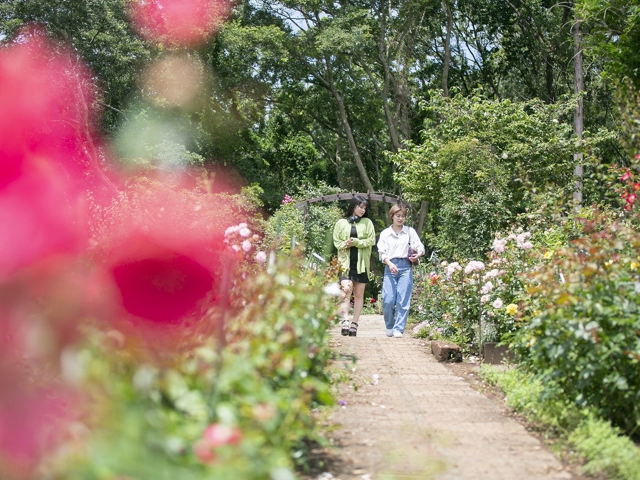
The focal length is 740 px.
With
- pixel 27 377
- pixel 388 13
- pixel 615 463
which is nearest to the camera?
pixel 27 377

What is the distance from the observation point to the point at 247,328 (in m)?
2.64

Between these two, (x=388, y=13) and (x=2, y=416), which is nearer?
(x=2, y=416)

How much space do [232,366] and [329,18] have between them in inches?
736

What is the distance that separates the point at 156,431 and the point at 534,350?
2.43 m

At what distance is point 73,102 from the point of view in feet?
16.0

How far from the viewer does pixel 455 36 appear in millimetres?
24342

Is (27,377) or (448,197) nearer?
(27,377)

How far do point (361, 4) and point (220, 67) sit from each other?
437cm

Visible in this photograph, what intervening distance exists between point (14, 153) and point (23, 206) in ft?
0.58

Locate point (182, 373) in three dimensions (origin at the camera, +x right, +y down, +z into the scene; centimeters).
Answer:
(-37, 36, 202)

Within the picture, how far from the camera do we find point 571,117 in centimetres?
2161

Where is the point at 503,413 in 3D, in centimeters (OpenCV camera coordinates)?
(94, 89, 381)

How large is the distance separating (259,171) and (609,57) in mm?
17104

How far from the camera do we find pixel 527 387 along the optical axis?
12.6 ft

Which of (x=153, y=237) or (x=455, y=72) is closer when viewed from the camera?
(x=153, y=237)

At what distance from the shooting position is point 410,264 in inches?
284

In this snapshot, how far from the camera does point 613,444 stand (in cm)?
282

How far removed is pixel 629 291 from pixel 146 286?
2.04 meters

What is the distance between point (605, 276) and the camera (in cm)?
329

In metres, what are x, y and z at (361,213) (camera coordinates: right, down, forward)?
(0.40, -0.26, 7.21)

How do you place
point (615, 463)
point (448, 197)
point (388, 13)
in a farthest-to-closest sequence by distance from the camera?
point (388, 13) → point (448, 197) → point (615, 463)

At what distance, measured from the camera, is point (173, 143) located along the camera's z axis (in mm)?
19538
